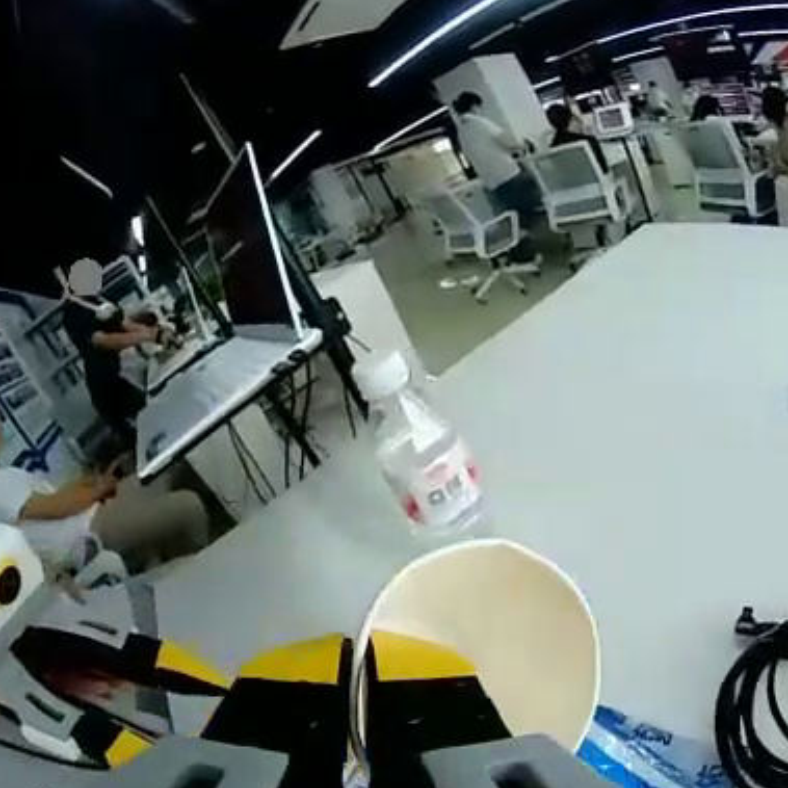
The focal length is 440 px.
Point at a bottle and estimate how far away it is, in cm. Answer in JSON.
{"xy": [429, 464], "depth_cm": 25.9}
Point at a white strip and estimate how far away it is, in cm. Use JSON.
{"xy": [312, 138], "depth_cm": 435.9}
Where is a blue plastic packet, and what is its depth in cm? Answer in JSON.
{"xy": [631, 762], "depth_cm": 13.2}
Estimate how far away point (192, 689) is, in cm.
21.2
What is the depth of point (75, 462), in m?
3.63
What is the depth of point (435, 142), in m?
4.08
